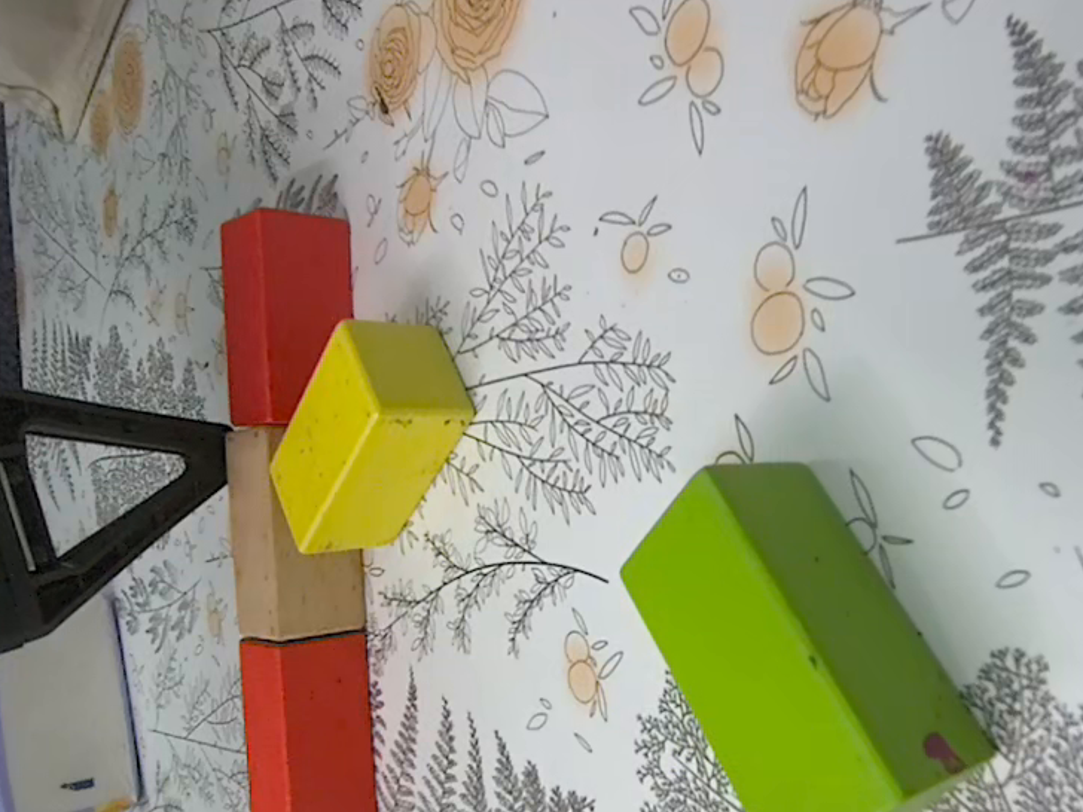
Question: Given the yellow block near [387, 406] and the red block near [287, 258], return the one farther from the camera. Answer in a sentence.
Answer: From the camera's viewpoint, the farther of the yellow block near [387, 406] and the red block near [287, 258] is the red block.

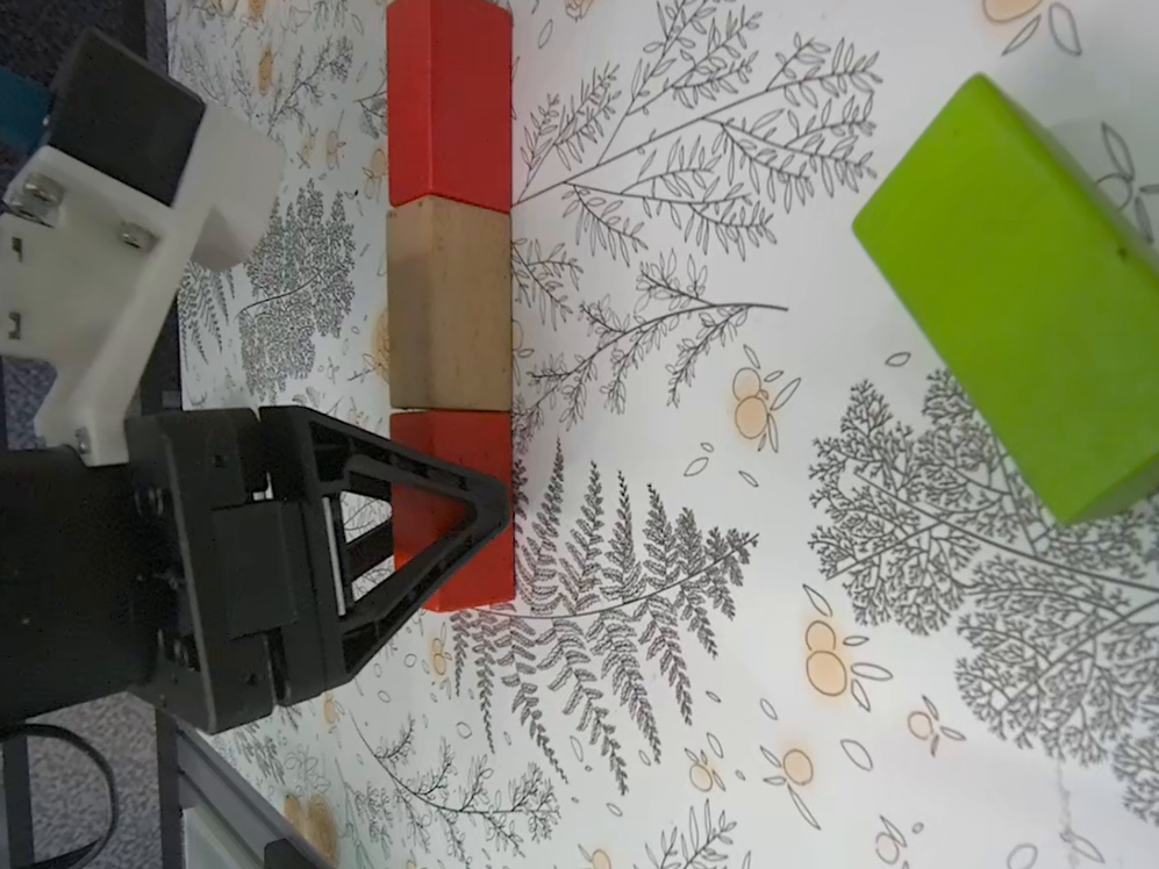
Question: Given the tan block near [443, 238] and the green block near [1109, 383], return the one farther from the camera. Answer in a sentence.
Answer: From the camera's viewpoint, the farther of the tan block near [443, 238] and the green block near [1109, 383] is the tan block.

